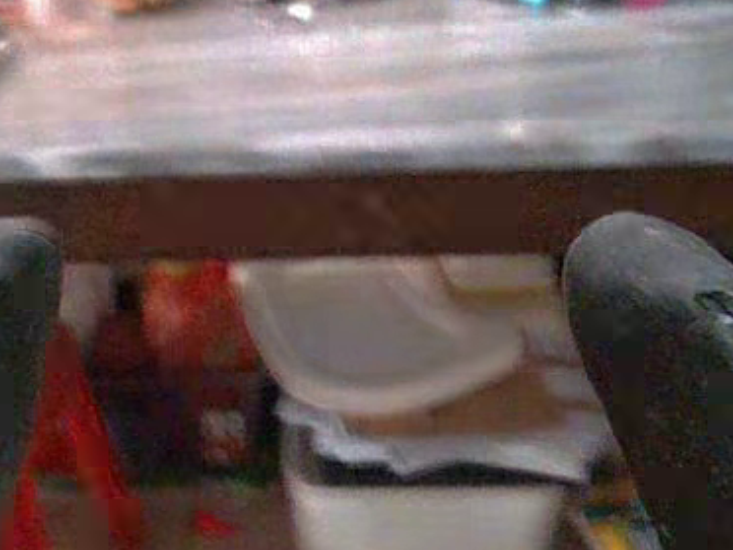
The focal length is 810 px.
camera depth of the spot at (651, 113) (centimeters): 53
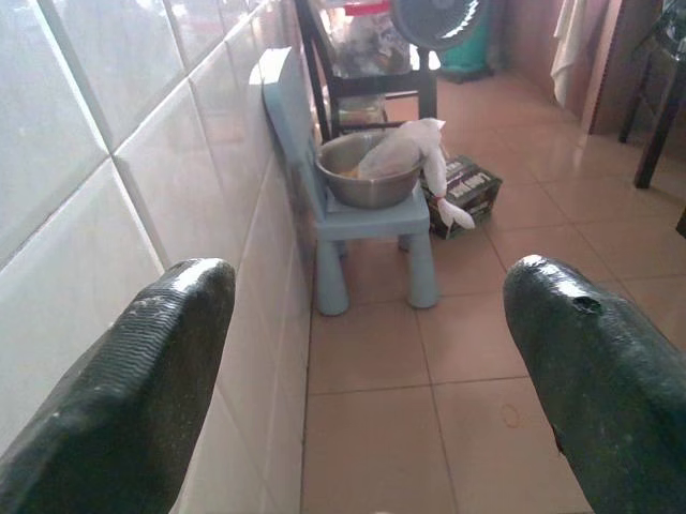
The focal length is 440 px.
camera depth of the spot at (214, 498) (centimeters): 41
